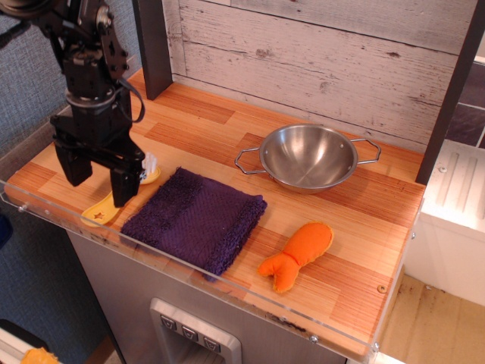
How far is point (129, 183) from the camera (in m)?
0.42
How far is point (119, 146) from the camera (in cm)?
40.4
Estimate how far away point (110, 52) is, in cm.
35.6
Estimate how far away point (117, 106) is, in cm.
40.2
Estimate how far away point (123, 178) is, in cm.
40.7
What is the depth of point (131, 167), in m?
0.41
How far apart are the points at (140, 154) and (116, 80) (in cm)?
6.5
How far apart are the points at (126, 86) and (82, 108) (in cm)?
5.0
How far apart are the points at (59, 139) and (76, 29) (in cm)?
14.5
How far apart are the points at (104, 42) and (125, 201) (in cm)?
15.0
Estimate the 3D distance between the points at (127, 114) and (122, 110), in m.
0.01
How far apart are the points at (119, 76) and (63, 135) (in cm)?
8.9
